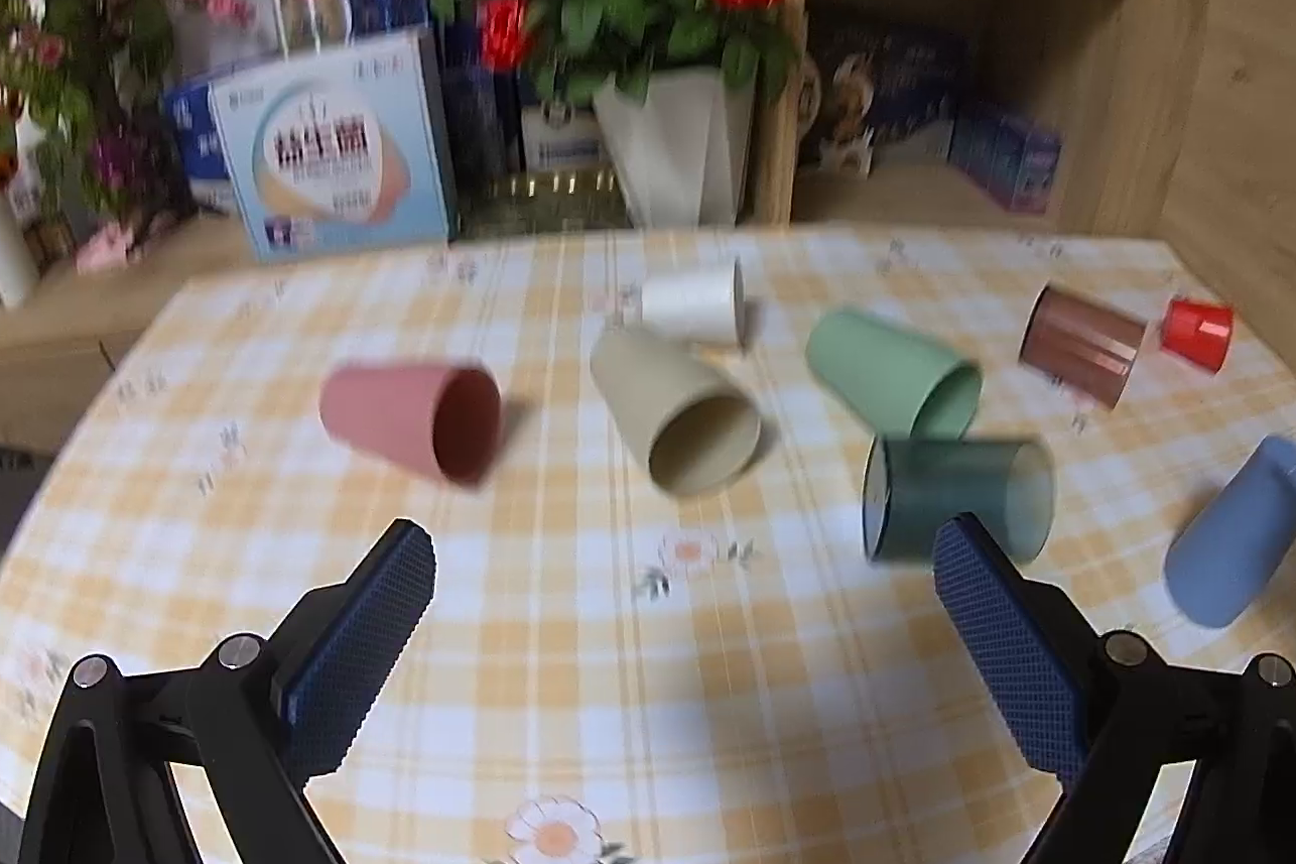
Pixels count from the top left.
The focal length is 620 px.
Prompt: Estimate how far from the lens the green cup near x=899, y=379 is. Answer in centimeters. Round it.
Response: I'd say 34 cm.

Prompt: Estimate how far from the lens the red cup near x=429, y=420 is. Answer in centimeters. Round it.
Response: I'd say 30 cm.

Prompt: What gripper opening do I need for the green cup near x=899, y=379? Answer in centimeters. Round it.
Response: That'd be about 7 cm.

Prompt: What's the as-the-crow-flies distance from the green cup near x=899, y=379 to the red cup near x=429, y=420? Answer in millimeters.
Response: approx 258 mm

